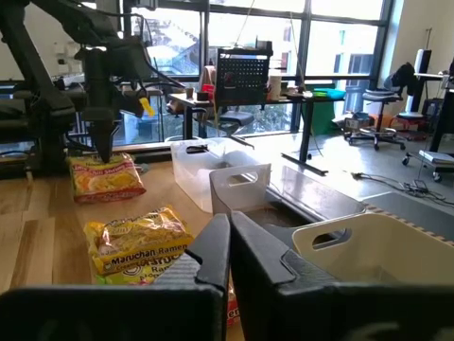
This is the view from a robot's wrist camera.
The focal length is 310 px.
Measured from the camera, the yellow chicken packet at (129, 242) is 384 mm away.
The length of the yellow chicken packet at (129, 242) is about 126 mm.
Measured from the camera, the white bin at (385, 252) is 353 mm away.
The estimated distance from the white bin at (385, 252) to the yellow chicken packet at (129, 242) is 304 mm.
